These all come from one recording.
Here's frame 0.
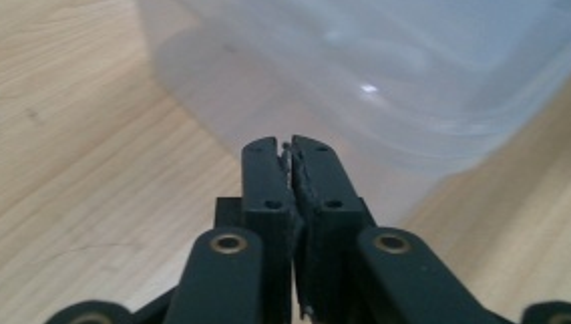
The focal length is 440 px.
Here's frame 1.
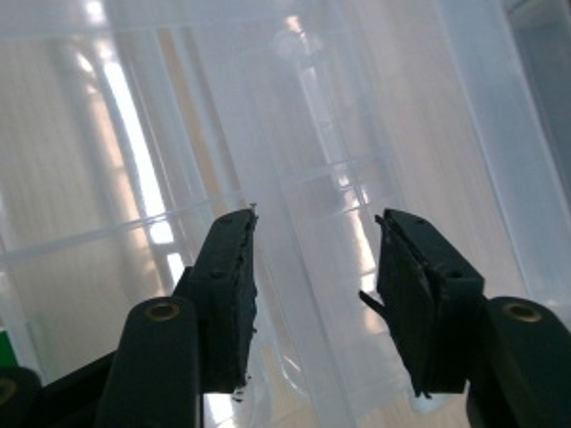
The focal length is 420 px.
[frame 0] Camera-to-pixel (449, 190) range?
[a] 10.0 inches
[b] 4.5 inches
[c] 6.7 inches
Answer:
a
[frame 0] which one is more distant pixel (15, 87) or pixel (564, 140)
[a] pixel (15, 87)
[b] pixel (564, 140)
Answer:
b
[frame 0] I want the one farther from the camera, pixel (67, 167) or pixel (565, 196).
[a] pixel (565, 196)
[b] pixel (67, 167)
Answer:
a
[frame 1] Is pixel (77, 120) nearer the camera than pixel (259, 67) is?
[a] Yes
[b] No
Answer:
a
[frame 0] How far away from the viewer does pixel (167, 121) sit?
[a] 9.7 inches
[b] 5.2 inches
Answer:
a
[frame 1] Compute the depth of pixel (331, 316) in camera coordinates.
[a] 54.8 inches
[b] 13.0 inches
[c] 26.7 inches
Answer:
b
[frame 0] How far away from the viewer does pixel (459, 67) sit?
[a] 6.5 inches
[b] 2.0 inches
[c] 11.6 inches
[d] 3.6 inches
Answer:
c
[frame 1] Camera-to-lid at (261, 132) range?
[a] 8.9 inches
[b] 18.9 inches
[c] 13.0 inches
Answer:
c
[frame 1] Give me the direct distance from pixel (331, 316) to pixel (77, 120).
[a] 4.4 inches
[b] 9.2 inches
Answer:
b
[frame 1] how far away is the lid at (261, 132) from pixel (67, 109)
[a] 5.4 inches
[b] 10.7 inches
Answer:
a
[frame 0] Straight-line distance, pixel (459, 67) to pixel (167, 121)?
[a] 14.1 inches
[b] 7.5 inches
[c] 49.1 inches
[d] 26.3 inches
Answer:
b
